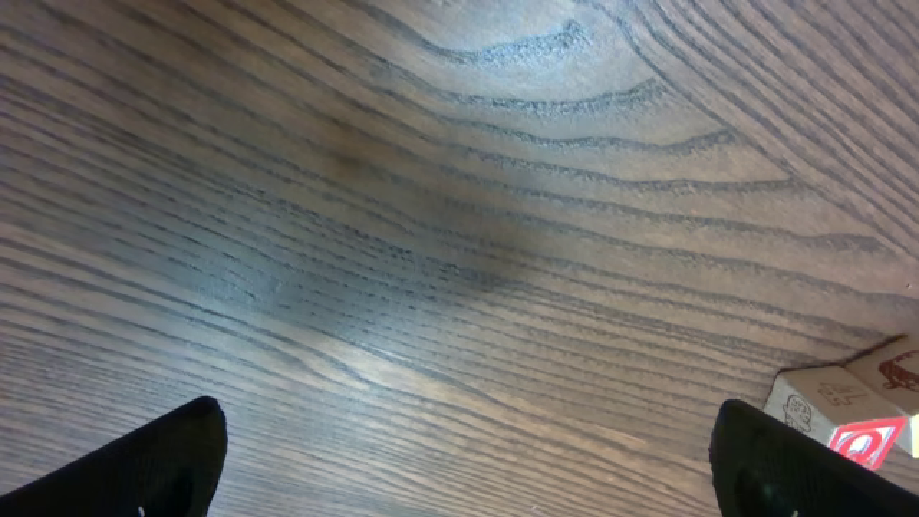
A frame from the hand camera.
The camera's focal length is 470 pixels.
**Question:** How much do the fingers need to go left or right to get in line with the red-faced cube at pixel (822,401)?
(1) left by 144 millimetres (2) right by 144 millimetres
**Answer:** (2)

